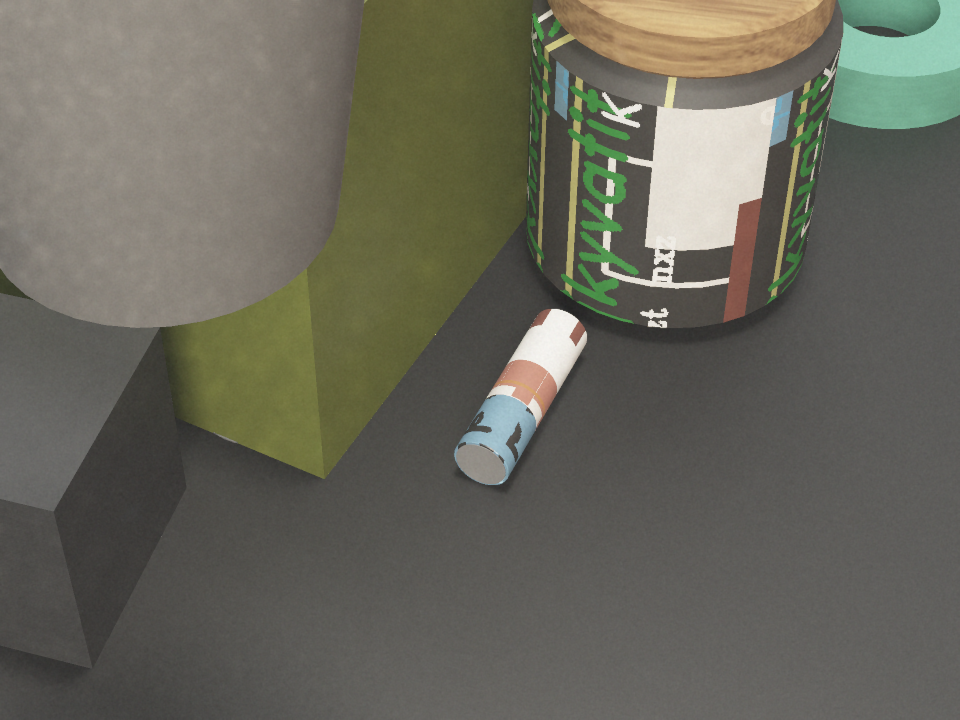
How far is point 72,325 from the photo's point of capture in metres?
0.415

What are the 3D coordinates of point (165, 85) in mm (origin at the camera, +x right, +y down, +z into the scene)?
(-39, -34, 233)

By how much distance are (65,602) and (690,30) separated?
0.185 metres

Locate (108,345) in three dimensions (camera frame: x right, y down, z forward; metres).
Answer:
(-0.081, -0.003, 0.411)

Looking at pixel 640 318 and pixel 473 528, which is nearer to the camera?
pixel 473 528

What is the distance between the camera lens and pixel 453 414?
18.52 inches

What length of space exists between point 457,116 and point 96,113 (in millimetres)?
224

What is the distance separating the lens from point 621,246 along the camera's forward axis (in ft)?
1.534

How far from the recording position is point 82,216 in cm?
25.1

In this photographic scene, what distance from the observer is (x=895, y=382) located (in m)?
0.479

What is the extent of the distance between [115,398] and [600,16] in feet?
0.453

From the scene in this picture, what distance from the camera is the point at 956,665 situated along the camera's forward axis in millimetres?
419

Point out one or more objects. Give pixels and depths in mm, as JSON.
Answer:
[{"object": "battery", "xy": [520, 397], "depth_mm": 456}]

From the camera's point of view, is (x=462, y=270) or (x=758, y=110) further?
(x=462, y=270)

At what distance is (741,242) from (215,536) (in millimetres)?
146

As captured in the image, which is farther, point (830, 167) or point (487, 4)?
point (830, 167)

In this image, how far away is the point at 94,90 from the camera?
23.2 cm

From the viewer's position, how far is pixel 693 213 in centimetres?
45.6
